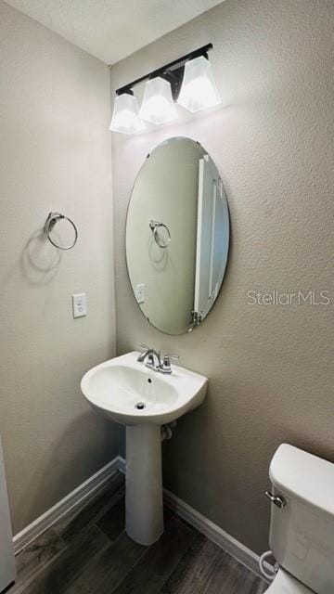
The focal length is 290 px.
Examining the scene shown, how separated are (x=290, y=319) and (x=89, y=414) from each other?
1220 millimetres

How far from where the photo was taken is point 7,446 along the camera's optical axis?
128cm

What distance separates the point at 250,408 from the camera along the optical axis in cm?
120

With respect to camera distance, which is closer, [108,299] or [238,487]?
[238,487]

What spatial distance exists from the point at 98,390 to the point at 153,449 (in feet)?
1.22

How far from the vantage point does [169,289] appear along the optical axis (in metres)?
1.45

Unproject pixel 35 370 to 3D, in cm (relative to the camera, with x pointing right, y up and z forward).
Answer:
(-61, -35, 135)

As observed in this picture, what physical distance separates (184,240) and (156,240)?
6.7 inches

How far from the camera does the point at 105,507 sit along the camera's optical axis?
1.60 meters

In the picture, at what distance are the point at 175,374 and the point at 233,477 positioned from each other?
20.6 inches

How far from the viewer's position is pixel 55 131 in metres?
1.29

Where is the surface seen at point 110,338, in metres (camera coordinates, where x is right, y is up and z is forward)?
(-0.33, -0.25, 1.71)

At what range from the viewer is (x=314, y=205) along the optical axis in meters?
0.95

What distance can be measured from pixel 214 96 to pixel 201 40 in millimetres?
283

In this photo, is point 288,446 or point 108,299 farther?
point 108,299

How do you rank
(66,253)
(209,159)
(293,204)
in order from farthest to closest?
(66,253) > (209,159) > (293,204)

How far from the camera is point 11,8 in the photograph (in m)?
1.11

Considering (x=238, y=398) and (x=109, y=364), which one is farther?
(x=109, y=364)

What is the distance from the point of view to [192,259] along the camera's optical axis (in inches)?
52.7

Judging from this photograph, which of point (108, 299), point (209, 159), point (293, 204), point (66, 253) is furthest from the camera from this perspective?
point (108, 299)

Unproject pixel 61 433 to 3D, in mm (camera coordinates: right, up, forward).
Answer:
(-550, -715, 1505)

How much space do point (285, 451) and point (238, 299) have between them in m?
0.58

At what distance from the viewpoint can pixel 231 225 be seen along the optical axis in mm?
1155
